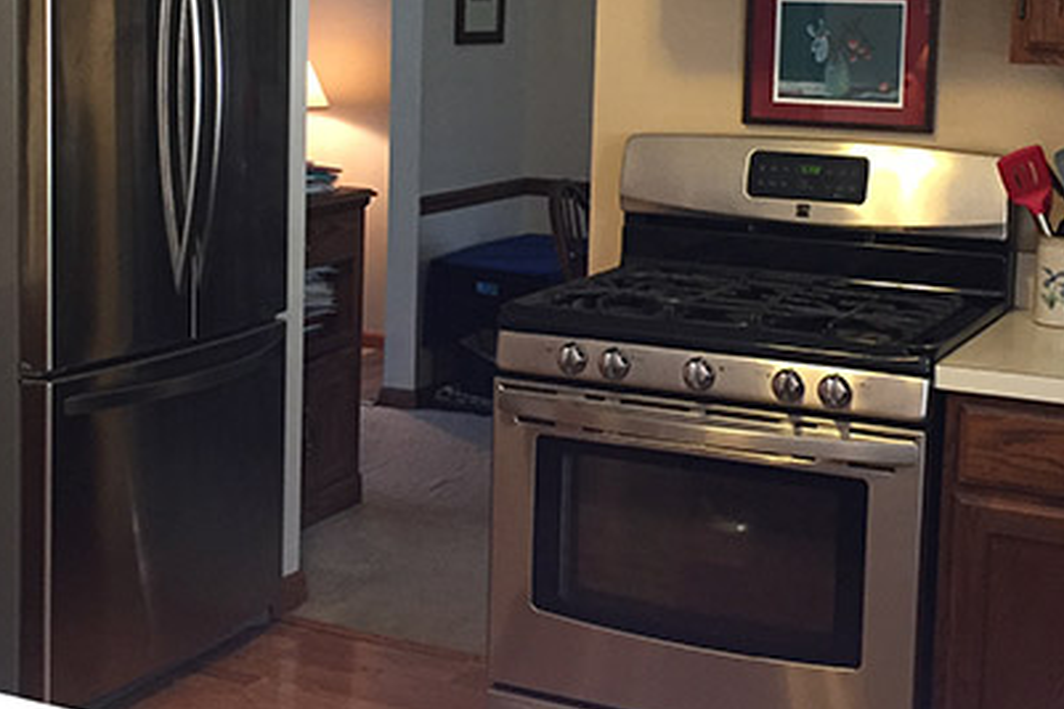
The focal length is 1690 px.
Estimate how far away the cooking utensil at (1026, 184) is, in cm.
309.6
